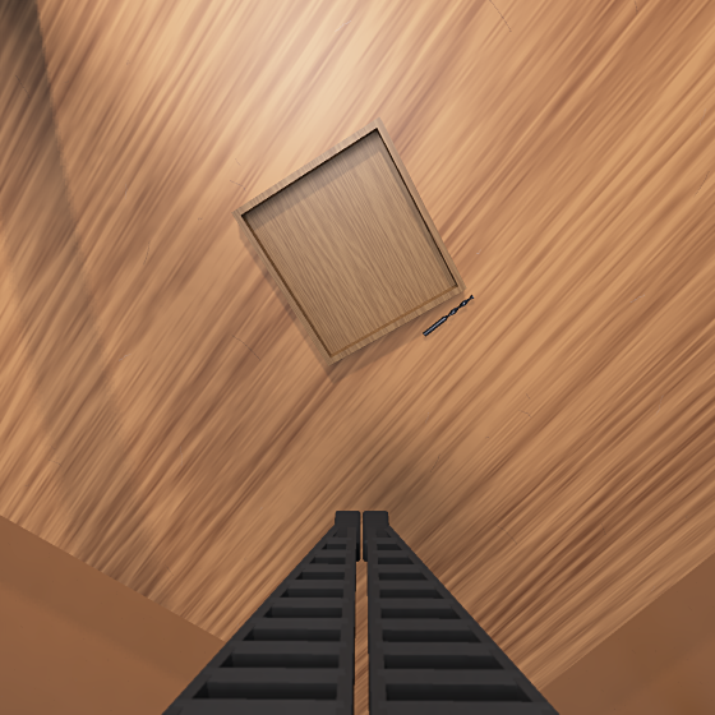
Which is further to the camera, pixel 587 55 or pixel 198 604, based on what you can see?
pixel 198 604

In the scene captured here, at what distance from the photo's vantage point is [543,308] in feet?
1.255

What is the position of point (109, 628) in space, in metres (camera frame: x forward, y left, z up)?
(1.396, 0.797, -0.871)

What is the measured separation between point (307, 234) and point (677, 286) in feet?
1.055

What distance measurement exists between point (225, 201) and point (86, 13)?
6.22 inches

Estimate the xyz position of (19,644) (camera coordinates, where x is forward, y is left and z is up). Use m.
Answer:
(1.417, 1.100, -0.933)

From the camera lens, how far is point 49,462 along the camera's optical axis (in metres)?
0.429

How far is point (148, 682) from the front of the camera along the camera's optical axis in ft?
4.808

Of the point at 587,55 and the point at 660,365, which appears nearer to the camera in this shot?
the point at 587,55

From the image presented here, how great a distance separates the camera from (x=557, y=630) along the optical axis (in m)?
0.491

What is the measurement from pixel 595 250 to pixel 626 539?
304 mm

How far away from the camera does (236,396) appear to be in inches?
16.06

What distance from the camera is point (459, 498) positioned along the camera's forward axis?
0.440 metres

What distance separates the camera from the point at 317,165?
0.335 m

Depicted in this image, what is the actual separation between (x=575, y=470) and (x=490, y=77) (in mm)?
358

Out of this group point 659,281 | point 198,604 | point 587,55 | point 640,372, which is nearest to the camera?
point 587,55

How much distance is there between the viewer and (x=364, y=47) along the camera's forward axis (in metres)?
0.325

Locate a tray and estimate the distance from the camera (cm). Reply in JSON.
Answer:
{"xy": [351, 244], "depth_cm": 36.4}
